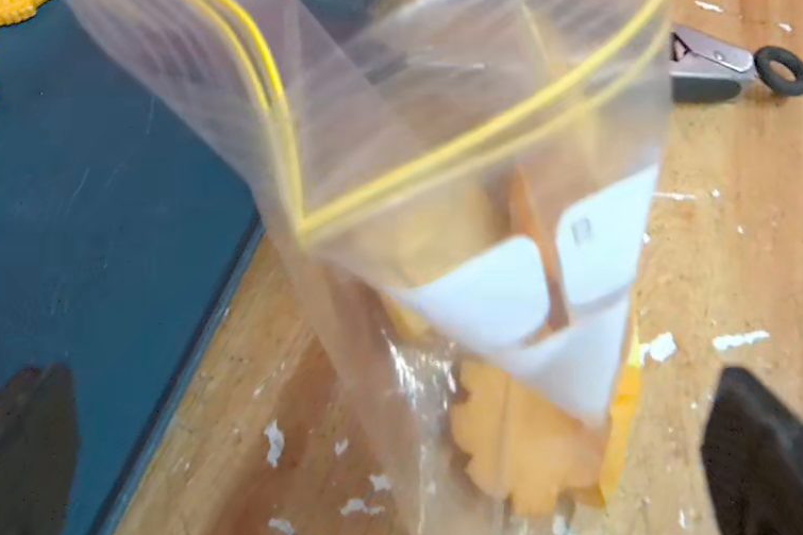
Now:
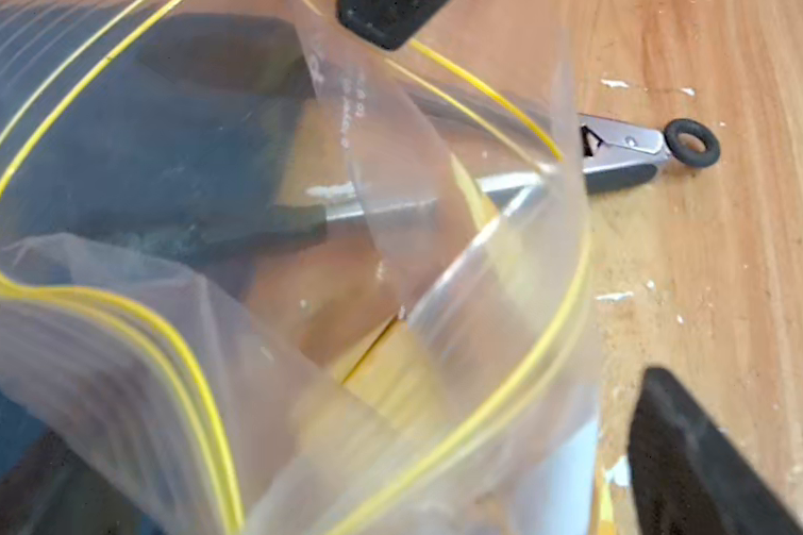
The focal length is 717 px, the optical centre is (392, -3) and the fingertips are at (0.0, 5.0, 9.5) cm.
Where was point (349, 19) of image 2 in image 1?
out of view
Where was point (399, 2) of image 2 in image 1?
out of view
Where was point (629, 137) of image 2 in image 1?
[717, 52]
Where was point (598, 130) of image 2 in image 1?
[686, 38]
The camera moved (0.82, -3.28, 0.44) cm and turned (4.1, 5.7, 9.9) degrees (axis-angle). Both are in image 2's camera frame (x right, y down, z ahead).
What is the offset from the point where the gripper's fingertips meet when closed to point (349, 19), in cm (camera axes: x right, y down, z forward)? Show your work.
Same point in image 1: out of view, so can't triangulate
Depth by eye ≈ 15.2 cm
Right of the camera = (x - centre x) · depth / focal length = (349 - 392) · 15.2 / 717 = -0.9 cm
Down from the camera = (y - centre y) · depth / focal length = (19 - (-3)) · 15.2 / 717 = 0.5 cm
Offset = (right, down, depth) - fingertips = (-0.9, 0.5, 15.2) - (0.0, 5.0, 9.5) = (-0.9, -4.5, 5.7) cm
If I closed now, would that point be between the fingertips? no
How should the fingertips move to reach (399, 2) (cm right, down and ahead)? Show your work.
Same point in image 1: out of view, so can't triangulate
Depth by eye ≈ 15.0 cm
Right of the camera = (x - centre x) · depth / focal length = (399 - 392) · 15.0 / 717 = 0.1 cm
Down from the camera = (y - centre y) · depth / focal length = (2 - (-3)) · 15.0 / 717 = 0.1 cm
Offset = (right, down, depth) - fingertips = (0.1, 0.1, 15.0) - (0.0, 5.0, 9.5) = (0.1, -4.9, 5.5) cm
If I closed now, would that point be between the fingertips? no
